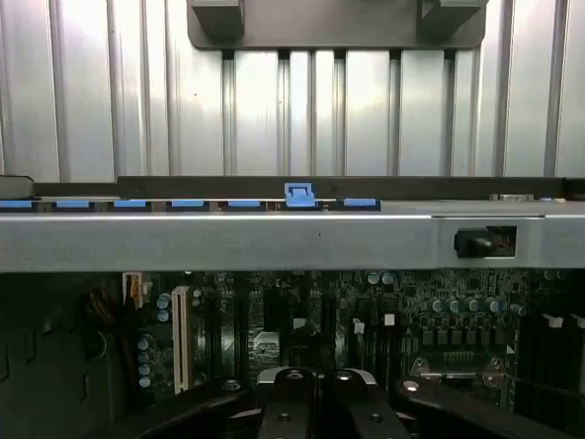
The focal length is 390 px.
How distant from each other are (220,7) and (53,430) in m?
0.247

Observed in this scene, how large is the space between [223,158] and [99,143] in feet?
0.294

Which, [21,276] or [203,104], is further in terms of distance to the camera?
[203,104]

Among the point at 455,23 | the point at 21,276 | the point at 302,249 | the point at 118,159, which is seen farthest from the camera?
the point at 118,159

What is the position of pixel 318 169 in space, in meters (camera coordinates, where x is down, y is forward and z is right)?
(-0.036, 0.285, 0.019)

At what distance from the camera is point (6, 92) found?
272 millimetres

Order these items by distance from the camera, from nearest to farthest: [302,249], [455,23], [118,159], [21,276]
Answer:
[302,249] < [21,276] < [455,23] < [118,159]

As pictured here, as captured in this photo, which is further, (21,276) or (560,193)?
(560,193)

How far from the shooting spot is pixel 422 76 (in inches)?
11.18

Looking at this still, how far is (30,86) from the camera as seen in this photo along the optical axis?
27.2 centimetres

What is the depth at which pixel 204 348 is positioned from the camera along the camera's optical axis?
273mm

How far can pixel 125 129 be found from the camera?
277mm

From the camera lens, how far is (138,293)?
9.57 inches

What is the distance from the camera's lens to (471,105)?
0.286m

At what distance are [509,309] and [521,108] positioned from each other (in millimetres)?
148

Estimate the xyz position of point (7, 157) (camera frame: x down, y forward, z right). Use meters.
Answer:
(-0.044, 0.274, -0.204)

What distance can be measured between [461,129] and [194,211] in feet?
0.749

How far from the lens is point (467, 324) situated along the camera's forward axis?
27.7cm

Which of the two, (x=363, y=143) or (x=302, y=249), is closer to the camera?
(x=302, y=249)

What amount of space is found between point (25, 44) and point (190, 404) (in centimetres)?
29.5

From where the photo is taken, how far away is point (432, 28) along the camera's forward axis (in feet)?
0.880

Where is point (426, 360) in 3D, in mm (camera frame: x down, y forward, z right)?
(102, 279, 97)

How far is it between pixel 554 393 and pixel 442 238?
0.829 feet
